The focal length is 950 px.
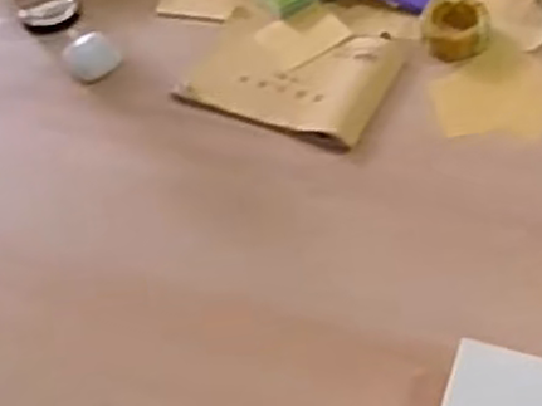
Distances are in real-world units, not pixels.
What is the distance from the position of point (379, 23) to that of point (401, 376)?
400 millimetres

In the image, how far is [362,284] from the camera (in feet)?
2.492

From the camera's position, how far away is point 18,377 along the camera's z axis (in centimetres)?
75.1

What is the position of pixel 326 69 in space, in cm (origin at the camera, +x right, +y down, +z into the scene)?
(5.4, -12.8, 92.1)

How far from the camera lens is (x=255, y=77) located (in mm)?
925

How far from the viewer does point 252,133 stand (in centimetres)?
88.3

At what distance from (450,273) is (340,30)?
316mm

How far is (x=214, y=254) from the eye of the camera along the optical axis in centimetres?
80.8

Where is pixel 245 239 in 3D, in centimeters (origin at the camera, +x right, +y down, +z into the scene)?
(-2.1, 3.1, 81.2)

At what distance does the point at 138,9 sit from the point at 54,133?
18.9cm

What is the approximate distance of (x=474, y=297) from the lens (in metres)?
0.733

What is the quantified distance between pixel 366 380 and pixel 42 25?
0.538m

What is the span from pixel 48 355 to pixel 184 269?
0.129m

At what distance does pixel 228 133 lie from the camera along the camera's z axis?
34.82 inches

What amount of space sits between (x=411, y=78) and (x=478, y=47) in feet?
0.253

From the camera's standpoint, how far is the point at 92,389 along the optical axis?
0.743m

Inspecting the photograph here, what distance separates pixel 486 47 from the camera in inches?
36.46

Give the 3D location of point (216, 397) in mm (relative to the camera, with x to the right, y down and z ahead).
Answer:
(-41, 150, 727)
